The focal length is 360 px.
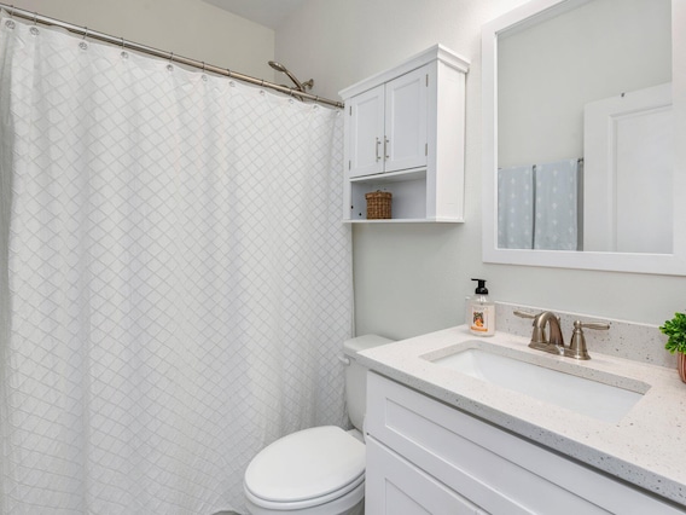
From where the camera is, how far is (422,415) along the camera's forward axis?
0.87 m

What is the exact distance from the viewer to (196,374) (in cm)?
151

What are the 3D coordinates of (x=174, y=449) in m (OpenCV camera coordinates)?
(-0.68, 0.77, 1.47)

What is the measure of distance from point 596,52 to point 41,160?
1.77 meters

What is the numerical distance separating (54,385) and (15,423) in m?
0.14

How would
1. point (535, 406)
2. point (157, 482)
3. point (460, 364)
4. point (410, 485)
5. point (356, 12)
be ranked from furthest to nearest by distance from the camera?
point (356, 12) > point (157, 482) > point (460, 364) > point (410, 485) > point (535, 406)

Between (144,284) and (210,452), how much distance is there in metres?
0.77

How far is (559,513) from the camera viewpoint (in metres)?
0.63

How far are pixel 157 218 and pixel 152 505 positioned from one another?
3.64ft

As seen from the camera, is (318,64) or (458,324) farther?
(318,64)

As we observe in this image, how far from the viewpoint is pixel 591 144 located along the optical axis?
1.06 m

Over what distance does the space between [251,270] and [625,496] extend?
1396 mm

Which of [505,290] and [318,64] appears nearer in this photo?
[505,290]

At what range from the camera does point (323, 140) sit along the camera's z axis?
185cm

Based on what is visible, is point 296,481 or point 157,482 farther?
point 157,482

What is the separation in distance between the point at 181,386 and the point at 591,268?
1.53m

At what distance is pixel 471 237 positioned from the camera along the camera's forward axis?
1372 mm

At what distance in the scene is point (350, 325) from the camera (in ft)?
6.34

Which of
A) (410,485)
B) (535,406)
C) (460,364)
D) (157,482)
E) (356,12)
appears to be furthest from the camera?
(356,12)

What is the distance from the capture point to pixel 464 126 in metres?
1.37

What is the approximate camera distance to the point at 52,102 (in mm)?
1225

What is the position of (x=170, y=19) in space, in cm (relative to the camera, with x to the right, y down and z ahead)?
(-100, -139, 213)

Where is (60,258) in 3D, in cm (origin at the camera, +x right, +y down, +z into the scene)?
(-96, 0, 125)
